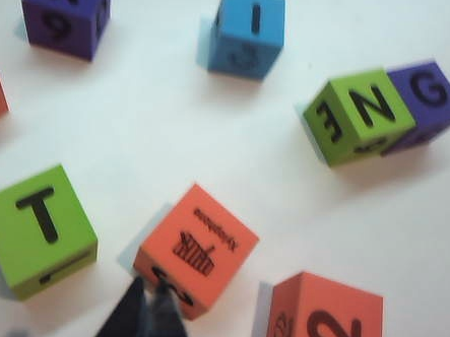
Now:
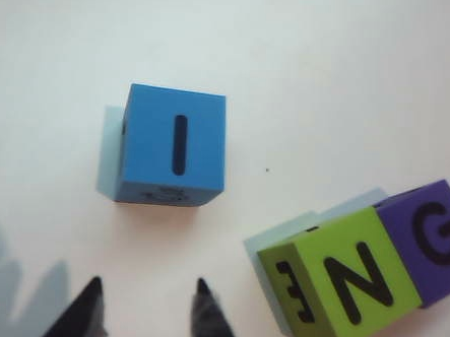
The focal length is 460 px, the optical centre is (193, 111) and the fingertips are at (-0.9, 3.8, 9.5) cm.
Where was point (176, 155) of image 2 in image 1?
[253, 23]
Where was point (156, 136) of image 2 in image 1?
[241, 13]
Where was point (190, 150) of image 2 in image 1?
[262, 23]
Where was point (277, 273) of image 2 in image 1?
[317, 117]
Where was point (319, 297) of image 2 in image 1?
[345, 110]
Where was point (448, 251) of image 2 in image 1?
[435, 100]
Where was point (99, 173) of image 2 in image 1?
[197, 53]
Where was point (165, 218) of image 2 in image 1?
[238, 87]
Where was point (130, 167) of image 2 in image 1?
[225, 27]
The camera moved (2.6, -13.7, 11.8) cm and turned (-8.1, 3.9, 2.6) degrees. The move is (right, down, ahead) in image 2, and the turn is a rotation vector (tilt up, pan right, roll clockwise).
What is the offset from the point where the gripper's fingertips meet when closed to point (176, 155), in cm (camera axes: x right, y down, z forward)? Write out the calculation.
In image 1: (253, 23)
Lens distortion: small
With the camera's turn undone = (253, 23) rotated by (8.1, -3.9, -2.6) degrees = (217, -48)
Parallax in y = -48 − 155 = -203 px
Pixels from centre = -48 − 111 = -159 px
Depth = (focal length × move down − pixels from centre × move ahead) ÷ parallax = (460 × (-13.7) − (-159) × 11.8) ÷ (-203) = (-6302 − (-1876.2)) ÷ (-203) = -4425.8 ÷ (-203) = 21.8 cm
Right of the camera = (x − centre x) × depth ÷ focal length = (176 − 193) × 21.8 ÷ 460 = -0.8 cm
Down from the camera = (y − centre y) × depth ÷ focal length = (155 − 111) × 21.8 ÷ 460 = 2.1 cm
From the fingertips = (right, down, depth) − fingertips = (-0.8, 2.1, 21.8) − (-0.9, 3.8, 9.5) = (0.1, -1.7, 12.3) cm
Between the fingers? no
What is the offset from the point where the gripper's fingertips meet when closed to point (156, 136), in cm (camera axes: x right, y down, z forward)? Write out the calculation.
In image 1: (241, 13)
Lens distortion: small
With the camera's turn undone = (241, 13) rotated by (8.1, -3.9, -2.6) degrees = (205, -58)
Parallax in y = -58 − 136 = -194 px
Pixels from centre = -58 − 111 = -169 px
Depth = (focal length × move down − pixels from centre × move ahead) ÷ parallax = (460 × (-13.7) − (-169) × 11.8) ÷ (-194) = (-6302 − (-1994.2)) ÷ (-194) = -4307.8 ÷ (-194) = 22.2 cm
Right of the camera = (x − centre x) × depth ÷ focal length = (156 − 193) × 22.2 ÷ 460 = -1.8 cm
Down from the camera = (y − centre y) × depth ÷ focal length = (136 − 111) × 22.2 ÷ 460 = 1.2 cm
From the fingertips = (right, down, depth) − fingertips = (-1.8, 1.2, 22.2) − (-0.9, 3.8, 9.5) = (-0.9, -2.6, 12.7) cm
Between the fingers? no
